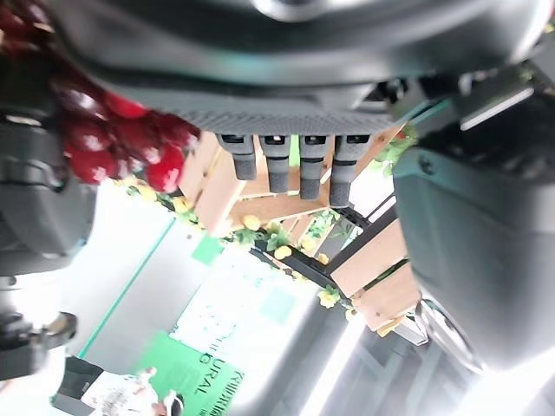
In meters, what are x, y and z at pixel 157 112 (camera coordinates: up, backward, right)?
(0.061, -0.156, -0.077)

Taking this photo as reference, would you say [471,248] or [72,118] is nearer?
[471,248]

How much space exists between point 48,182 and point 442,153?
0.560ft

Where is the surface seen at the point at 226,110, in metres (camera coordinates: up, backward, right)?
(0.026, -0.066, -0.016)

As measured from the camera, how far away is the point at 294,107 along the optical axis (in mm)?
64

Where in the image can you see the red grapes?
[121, 139]

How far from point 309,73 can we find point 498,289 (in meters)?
0.070

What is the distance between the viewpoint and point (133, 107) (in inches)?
5.44

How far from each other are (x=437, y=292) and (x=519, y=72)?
2.41 inches

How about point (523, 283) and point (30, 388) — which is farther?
point (30, 388)

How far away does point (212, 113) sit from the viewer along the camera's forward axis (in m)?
0.068

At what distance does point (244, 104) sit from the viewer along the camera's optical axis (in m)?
0.063

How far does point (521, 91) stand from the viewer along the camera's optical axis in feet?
0.179

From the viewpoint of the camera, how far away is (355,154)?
0.134 metres

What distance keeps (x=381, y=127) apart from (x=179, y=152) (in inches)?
5.58

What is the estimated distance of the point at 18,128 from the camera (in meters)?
0.118

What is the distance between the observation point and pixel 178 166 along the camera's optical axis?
0.174m

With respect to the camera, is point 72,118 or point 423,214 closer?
point 423,214
